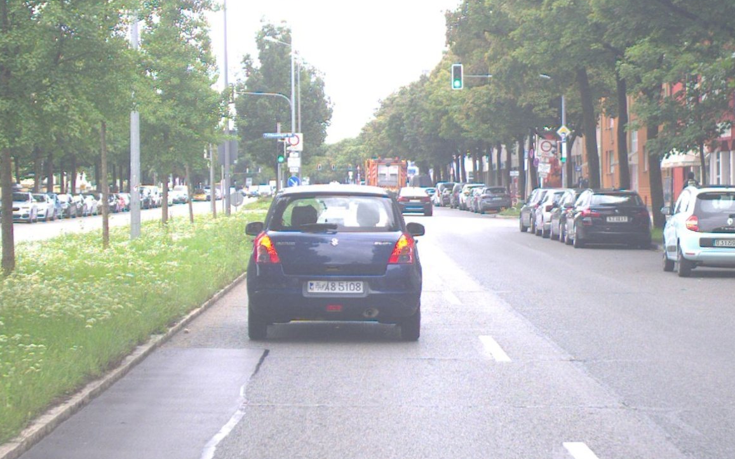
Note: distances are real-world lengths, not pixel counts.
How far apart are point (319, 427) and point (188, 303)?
8589mm

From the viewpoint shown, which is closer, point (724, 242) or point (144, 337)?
point (144, 337)

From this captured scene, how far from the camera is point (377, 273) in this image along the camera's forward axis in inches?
784

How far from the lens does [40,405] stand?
12.8 metres

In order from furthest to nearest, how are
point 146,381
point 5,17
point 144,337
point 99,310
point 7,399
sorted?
point 5,17
point 99,310
point 144,337
point 146,381
point 7,399

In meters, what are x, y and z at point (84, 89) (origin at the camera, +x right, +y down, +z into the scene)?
(-3.34, -1.65, 25.69)

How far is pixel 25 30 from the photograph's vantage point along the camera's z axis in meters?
25.9

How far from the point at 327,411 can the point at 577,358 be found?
509cm

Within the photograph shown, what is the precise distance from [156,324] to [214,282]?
6.69 m

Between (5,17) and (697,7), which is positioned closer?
(5,17)

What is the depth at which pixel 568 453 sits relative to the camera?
39.8 feet

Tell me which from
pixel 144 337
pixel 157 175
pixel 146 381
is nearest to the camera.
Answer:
pixel 146 381

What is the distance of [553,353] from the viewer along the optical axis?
63.4 feet

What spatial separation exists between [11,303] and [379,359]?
323cm

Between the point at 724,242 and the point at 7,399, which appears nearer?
the point at 7,399

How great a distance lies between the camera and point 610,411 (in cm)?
1445

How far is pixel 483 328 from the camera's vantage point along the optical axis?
22453 mm

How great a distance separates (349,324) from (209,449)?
7574 mm

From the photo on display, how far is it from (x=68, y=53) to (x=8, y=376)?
1326cm

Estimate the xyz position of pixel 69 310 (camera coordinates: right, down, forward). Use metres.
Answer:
(-2.49, 0.67, 18.25)

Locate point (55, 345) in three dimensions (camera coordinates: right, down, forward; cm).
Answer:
(-226, 83, 1579)

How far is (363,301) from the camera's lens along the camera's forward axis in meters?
19.8

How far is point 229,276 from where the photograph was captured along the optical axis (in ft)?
88.5
